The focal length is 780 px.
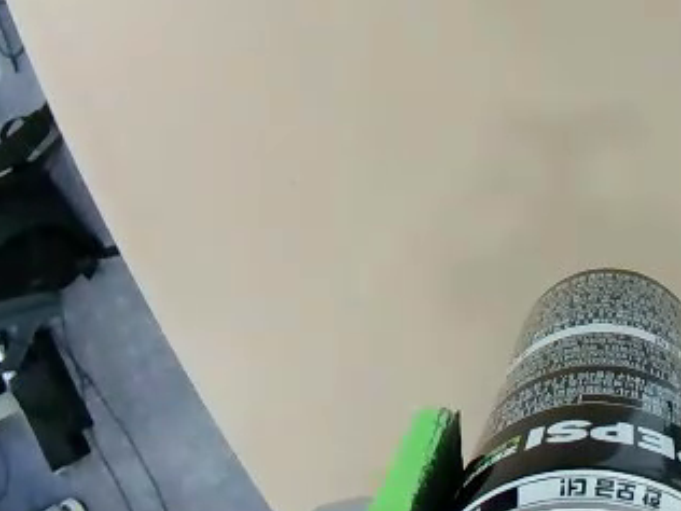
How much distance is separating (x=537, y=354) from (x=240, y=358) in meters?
0.44

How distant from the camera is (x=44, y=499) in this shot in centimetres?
212.3

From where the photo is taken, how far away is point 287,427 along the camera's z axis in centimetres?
58.3

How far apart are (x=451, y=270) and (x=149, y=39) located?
0.28 meters

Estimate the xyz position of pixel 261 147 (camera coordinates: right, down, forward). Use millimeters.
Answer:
(-55, -74, 538)

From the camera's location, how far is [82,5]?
1.919 feet

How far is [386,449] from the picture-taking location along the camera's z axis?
21.71 inches

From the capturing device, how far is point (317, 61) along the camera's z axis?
1.659ft

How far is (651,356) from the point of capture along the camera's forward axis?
150mm

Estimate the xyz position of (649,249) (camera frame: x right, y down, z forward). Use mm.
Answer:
(183, -3, 439)

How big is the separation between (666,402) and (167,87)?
1.623 feet

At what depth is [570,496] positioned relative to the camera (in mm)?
102

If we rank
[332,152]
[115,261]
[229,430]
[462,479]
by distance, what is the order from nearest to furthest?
[462,479] < [332,152] < [229,430] < [115,261]

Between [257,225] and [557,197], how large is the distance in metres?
0.21

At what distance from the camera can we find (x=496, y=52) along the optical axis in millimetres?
453

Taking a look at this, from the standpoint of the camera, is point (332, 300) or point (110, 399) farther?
point (110, 399)

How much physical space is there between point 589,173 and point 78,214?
155.1cm

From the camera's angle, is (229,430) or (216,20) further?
(229,430)

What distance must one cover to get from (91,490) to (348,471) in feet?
5.47

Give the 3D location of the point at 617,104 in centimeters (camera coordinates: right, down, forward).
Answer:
(16.0, -8.8, 42.8)

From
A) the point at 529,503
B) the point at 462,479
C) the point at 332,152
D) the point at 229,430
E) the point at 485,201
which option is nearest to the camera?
the point at 529,503

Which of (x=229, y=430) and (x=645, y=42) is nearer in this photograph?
(x=645, y=42)

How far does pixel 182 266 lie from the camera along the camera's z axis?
0.59 metres
